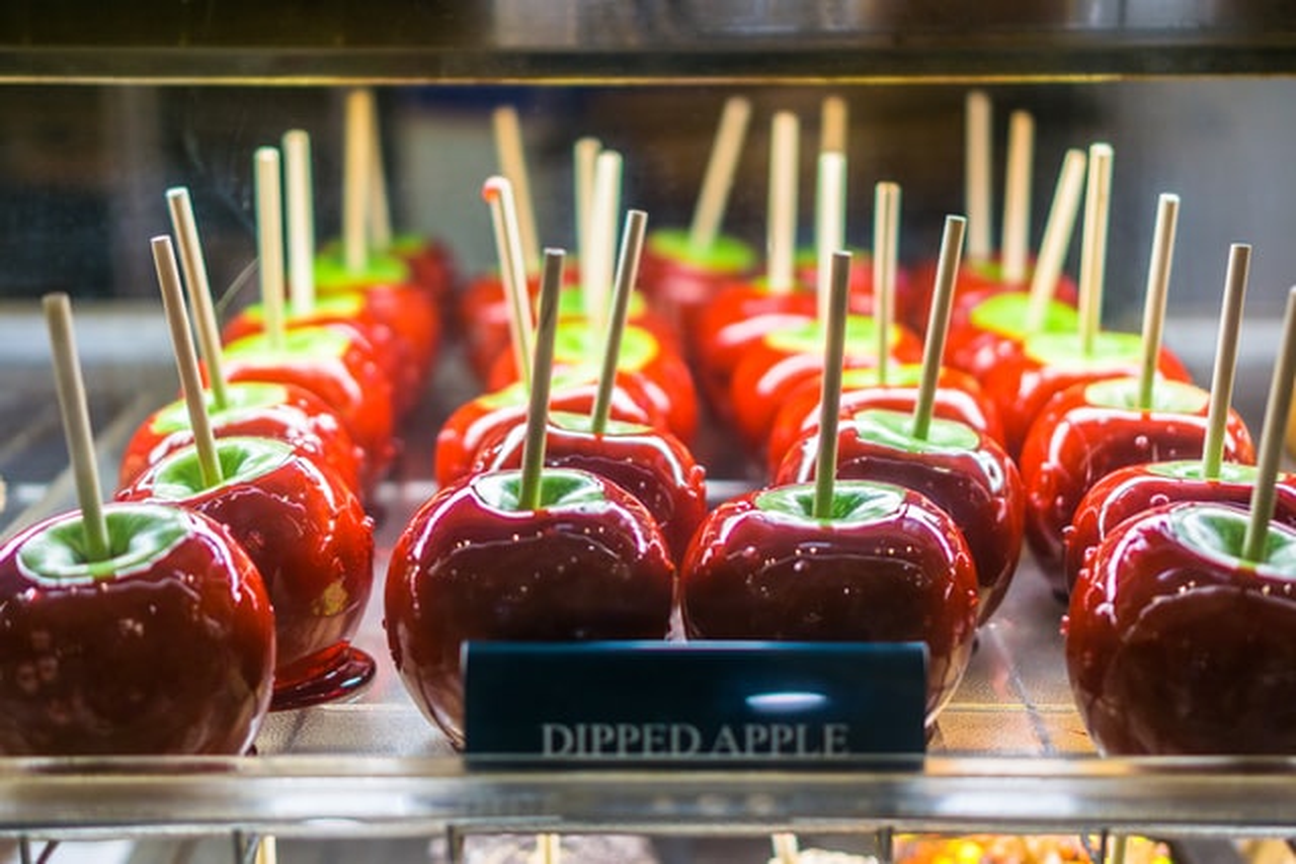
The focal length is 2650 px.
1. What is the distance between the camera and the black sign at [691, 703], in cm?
67.7 centimeters
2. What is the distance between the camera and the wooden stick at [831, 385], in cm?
74.5 centimeters
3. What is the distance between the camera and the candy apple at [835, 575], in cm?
74.5 centimeters
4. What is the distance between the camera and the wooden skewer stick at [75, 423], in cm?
69.8 centimeters
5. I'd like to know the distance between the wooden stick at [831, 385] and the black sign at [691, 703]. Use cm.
11.4 centimeters
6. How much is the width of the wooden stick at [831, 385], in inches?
0.2 inches
